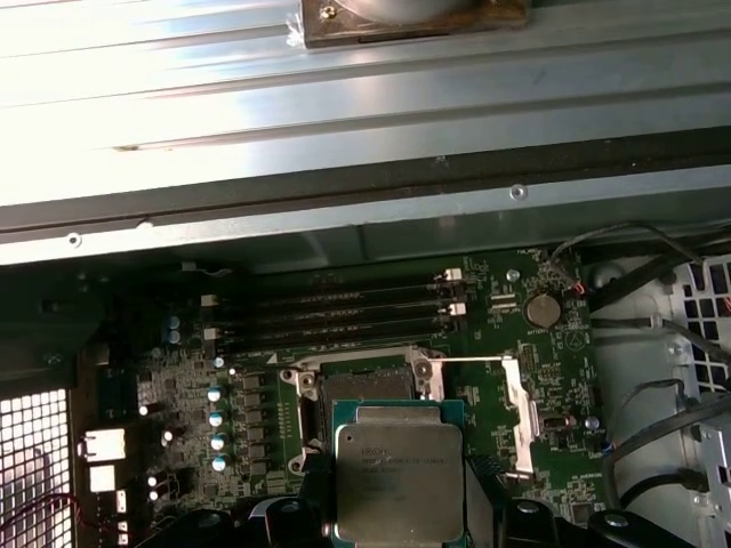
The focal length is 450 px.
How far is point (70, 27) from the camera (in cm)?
33.0
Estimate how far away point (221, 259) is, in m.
0.253
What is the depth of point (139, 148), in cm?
31.8
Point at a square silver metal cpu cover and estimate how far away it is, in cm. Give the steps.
Pixel: (400, 468)
Edges: (336, 476), (463, 476)
Span in pixels = 463 - 336 = 127 px
Actual span ≈ 4.1 cm
Depth = focal length × actual span / span in pixels = 450 × 4.1 / 127 = 14.5 cm
